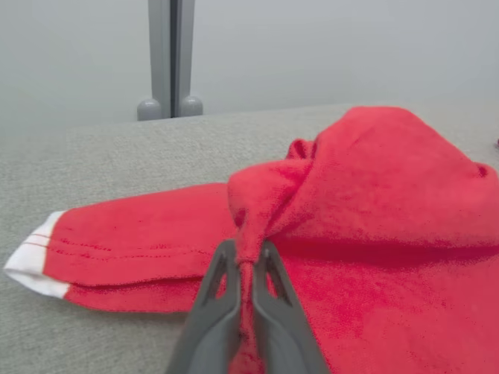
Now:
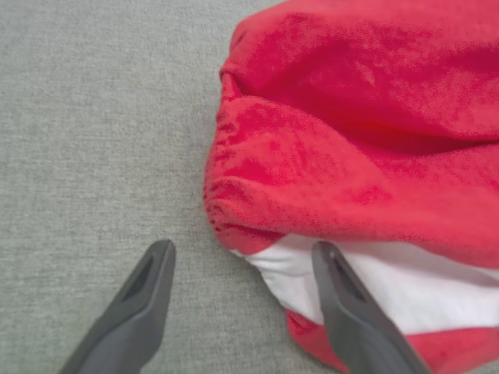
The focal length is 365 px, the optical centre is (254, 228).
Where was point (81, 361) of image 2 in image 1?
on the gripper
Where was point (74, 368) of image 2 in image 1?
on the gripper
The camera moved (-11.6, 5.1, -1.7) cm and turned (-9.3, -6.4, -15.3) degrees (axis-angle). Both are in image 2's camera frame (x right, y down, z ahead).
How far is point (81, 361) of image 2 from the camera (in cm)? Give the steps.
In image 1: it moves with the camera, so can't triangulate
Estimated depth: about 6.6 cm
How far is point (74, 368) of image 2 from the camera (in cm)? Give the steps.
In image 1: it moves with the camera, so can't triangulate
Estimated depth: about 6.5 cm
